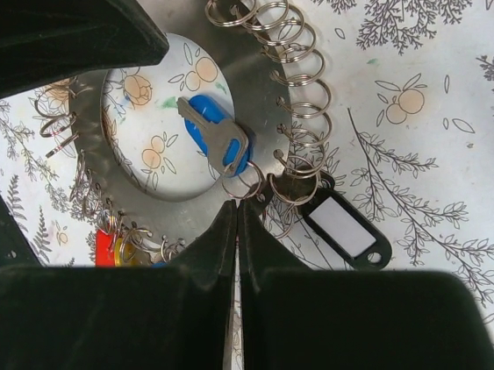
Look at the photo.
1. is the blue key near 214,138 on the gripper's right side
no
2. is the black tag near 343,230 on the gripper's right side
yes
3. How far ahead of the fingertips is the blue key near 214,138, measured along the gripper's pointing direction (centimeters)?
about 3.8 cm
